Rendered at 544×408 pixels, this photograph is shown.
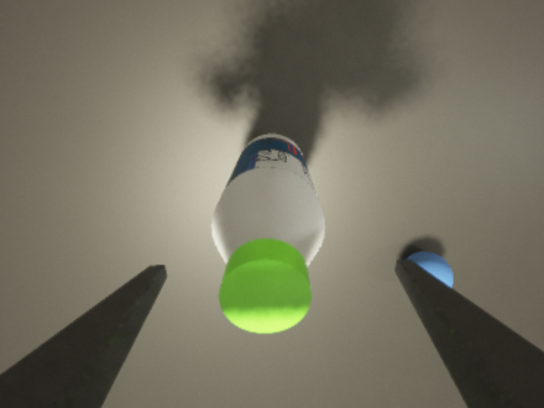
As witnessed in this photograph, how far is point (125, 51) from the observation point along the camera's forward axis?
206 millimetres

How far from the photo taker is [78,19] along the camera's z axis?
20.0 centimetres

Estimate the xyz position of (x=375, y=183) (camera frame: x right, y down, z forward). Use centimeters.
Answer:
(8.7, -1.7, 23.9)

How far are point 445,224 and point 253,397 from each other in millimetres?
290

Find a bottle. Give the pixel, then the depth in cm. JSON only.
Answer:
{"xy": [268, 211], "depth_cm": 11.4}

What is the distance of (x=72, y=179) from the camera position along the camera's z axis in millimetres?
242

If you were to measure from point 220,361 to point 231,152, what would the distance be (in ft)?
0.762

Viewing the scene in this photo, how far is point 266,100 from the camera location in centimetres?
21.5

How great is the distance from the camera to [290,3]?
192 mm

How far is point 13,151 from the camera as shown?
235 millimetres

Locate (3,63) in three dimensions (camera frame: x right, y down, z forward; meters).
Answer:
(-0.178, -0.094, 0.211)

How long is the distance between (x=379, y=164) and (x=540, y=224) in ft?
0.553

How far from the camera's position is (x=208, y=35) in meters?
0.200

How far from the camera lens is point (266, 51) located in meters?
0.203
